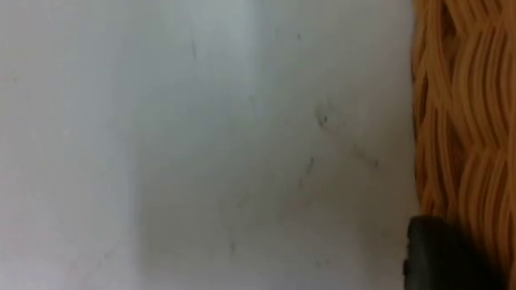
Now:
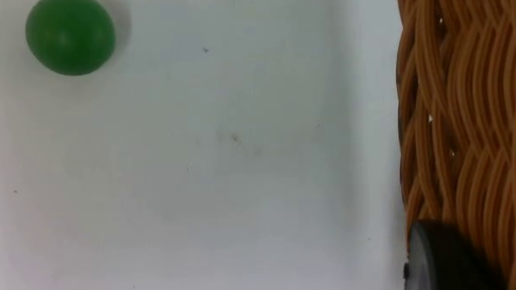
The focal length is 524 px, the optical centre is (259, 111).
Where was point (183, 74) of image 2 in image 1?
out of view
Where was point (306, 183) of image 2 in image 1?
out of view
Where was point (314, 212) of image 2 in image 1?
out of view
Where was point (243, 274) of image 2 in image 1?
out of view
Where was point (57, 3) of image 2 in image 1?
out of view
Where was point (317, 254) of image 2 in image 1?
out of view
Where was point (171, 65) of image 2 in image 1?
out of view
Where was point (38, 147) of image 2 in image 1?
out of view
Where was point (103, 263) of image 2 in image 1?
out of view
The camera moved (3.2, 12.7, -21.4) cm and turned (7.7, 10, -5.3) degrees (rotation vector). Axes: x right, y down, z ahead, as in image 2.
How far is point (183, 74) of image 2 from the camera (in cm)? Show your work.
Match in image 1: out of view, so can't triangulate
Estimated depth ≈ 32.5 cm
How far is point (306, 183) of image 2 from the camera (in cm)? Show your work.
Match in image 1: out of view, so can't triangulate
Estimated depth ≈ 35.4 cm
